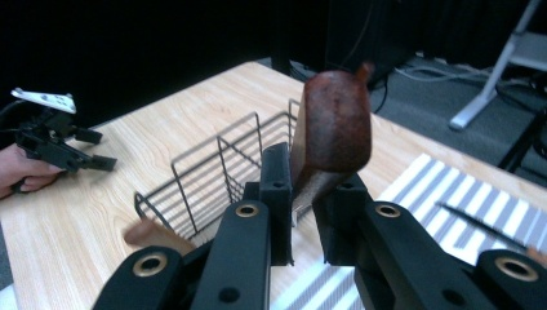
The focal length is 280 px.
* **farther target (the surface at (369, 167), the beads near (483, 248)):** can't see any beads
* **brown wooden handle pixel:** (336, 129)
